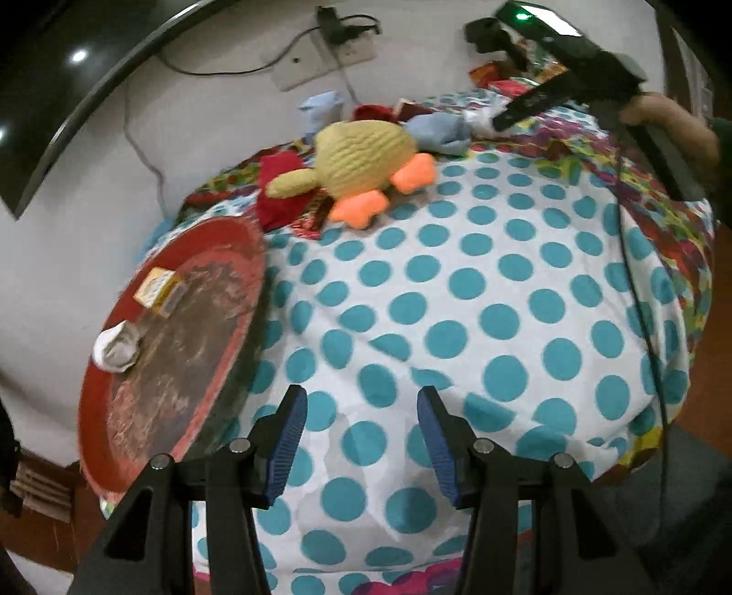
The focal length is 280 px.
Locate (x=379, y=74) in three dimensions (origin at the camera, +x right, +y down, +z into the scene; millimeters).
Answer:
(32, -414, 350)

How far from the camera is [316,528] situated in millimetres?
113

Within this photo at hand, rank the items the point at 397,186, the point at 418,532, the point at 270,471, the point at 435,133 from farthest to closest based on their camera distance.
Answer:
1. the point at 435,133
2. the point at 397,186
3. the point at 418,532
4. the point at 270,471

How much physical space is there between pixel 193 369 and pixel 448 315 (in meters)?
0.206

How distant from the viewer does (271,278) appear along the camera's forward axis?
22.7 centimetres

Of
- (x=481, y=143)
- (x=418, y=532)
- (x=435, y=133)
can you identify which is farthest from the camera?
(x=481, y=143)

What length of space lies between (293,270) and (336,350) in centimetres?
10.2

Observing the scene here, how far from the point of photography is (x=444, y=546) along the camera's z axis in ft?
0.309

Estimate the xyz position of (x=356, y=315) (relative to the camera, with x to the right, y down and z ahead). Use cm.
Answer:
(-0.3, 0.0, 18.1)

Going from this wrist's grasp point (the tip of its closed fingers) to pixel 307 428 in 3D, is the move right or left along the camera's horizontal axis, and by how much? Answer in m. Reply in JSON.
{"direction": "left", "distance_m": 0.030}

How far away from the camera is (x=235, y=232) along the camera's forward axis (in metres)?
0.272

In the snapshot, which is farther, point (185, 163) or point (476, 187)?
point (185, 163)

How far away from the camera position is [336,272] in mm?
210

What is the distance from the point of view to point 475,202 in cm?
20.5

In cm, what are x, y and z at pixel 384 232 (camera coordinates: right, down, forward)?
(1.9, -6.7, 21.9)

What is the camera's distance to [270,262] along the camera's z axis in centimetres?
24.5

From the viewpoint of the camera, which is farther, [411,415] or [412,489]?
[411,415]

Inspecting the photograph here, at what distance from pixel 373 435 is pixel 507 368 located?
0.254ft

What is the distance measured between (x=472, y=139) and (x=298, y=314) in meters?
0.284

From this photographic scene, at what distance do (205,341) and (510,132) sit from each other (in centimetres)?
39.8

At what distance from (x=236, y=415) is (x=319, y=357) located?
0.072 m

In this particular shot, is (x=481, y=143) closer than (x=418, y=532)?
No

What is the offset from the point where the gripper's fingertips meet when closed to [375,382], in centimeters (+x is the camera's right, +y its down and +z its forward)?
(0.8, 0.1, 1.5)

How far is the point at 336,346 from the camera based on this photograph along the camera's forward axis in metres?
0.160

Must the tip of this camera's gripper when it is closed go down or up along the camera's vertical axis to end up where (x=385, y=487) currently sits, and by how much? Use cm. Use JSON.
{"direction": "down", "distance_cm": 4.8}

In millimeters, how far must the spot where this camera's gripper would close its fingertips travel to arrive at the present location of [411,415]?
30

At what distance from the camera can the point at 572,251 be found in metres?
0.149
